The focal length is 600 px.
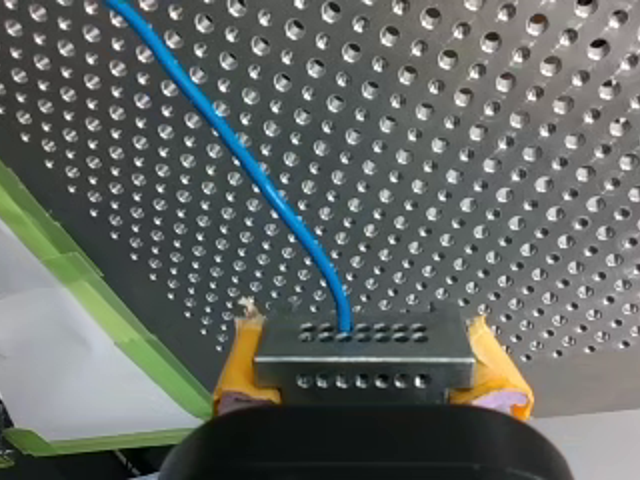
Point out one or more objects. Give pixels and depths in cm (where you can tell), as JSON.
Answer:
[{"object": "blue cable", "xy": [249, 163]}, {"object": "perforated table", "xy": [575, 181], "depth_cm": 29.7}]

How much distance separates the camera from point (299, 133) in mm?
321

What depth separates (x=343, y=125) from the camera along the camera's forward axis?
1.018ft

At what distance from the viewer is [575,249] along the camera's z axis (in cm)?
32.3

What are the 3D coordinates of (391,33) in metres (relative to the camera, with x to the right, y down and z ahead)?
(0.032, -0.093, 0.273)

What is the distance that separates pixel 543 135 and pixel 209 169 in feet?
0.608

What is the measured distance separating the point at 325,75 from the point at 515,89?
9.0cm

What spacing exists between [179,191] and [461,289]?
0.182m

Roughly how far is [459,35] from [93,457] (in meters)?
0.995

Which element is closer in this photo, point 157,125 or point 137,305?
point 157,125

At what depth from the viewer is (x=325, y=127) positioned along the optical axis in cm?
31.6

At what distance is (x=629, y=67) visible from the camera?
0.256 metres

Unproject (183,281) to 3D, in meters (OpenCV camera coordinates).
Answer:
(-0.096, 0.029, 0.427)

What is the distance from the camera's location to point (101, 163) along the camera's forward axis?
374 millimetres

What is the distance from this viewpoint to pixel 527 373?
15.75 inches

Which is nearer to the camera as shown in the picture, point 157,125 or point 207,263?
point 157,125

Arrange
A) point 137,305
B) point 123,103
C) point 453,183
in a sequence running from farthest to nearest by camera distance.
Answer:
point 137,305 > point 123,103 > point 453,183

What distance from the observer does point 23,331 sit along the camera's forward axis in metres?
0.545
